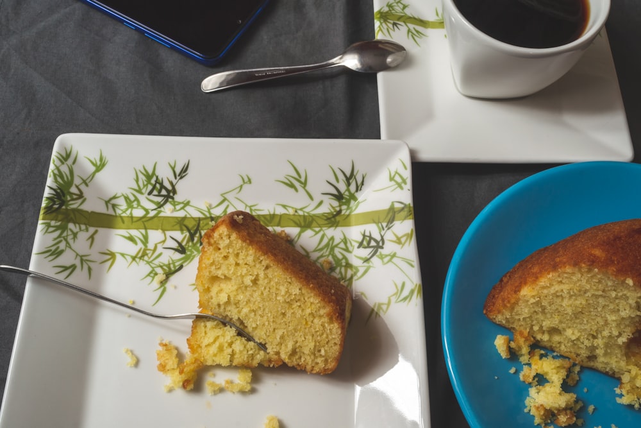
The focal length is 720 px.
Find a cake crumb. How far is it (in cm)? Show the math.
Position in the image: (176, 368)
Edges: (158, 343), (193, 387)
Size in the image = sqrt((193 - 158)**2 + (387 - 343)**2) = 56 px
True size ~ 2.9 cm
Distance = focal length * true size / size in the image = 720 * 2.9 / 56 = 37.3 cm
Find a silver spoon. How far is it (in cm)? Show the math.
Position in the image: (349, 58)
Edges: (200, 85), (406, 51)
Size in the image = sqrt((406 - 200)**2 + (85 - 51)**2) = 209 px
True size ~ 13.0 cm
Distance = focal length * true size / size in the image = 720 * 13.0 / 209 = 44.8 cm
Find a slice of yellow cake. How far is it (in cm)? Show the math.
Position in the image: (266, 301)
Edges: (202, 248), (338, 360)
Size in the image = sqrt((338 - 202)**2 + (360 - 248)**2) = 176 px
True size ~ 9.2 cm
Distance = focal length * true size / size in the image = 720 * 9.2 / 176 = 37.6 cm
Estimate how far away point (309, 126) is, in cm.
44.8
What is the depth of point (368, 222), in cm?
40.8
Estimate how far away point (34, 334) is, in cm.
37.0
